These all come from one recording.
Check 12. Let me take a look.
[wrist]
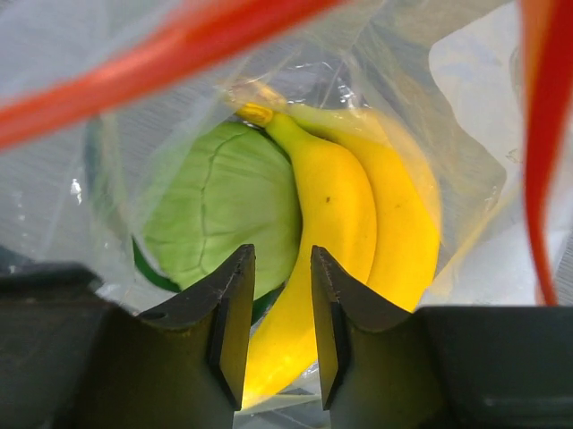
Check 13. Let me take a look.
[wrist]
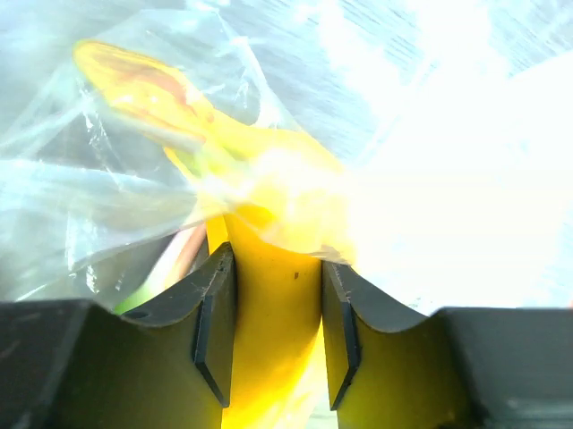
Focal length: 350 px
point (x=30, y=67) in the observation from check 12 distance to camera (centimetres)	24.1
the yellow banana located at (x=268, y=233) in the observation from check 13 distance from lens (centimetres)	12.0
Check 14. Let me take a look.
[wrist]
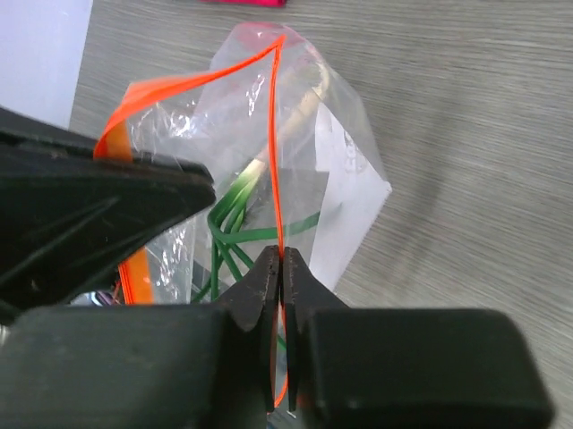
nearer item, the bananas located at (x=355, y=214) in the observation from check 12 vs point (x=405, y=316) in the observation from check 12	point (x=405, y=316) in the observation from check 12
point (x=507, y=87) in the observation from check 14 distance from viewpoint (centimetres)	23.6
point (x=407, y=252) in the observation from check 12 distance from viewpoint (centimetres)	17.6
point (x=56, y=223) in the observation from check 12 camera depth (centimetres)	26.6
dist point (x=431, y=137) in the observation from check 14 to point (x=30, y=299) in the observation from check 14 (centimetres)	26.0
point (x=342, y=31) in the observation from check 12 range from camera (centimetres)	22.0
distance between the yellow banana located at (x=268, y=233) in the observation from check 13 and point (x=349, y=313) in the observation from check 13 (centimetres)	4.6
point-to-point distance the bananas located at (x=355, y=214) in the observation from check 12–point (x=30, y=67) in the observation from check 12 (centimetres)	24.5
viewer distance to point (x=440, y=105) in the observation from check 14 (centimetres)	26.0
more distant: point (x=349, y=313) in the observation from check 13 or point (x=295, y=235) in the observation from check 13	point (x=295, y=235) in the observation from check 13
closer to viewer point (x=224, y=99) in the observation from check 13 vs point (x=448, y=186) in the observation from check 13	point (x=224, y=99) in the observation from check 13
